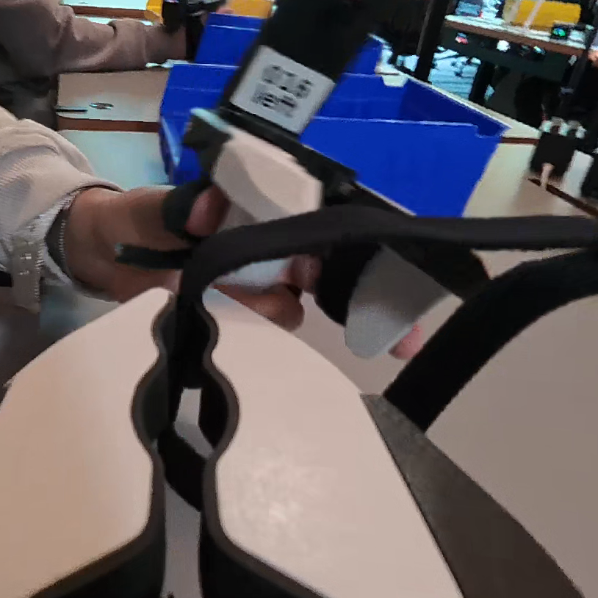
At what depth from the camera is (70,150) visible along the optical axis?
365mm

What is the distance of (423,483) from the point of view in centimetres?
8.5

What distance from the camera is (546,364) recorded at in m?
0.44

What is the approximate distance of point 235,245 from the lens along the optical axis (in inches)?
4.97

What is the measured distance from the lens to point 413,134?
1.794 ft

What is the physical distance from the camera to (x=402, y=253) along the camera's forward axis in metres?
0.23

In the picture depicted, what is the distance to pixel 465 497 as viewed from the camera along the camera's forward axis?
8.4cm

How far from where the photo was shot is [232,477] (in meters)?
0.08

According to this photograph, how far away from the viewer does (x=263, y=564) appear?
0.225 ft
